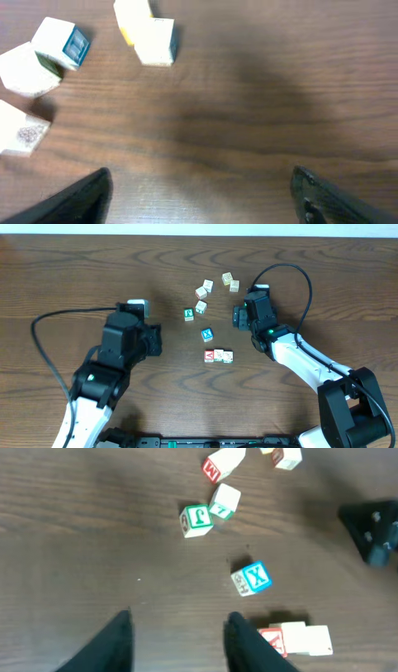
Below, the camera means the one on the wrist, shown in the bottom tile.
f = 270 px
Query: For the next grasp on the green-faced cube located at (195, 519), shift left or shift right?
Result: right
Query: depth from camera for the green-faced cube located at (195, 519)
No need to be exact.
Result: roughly 32 centimetres
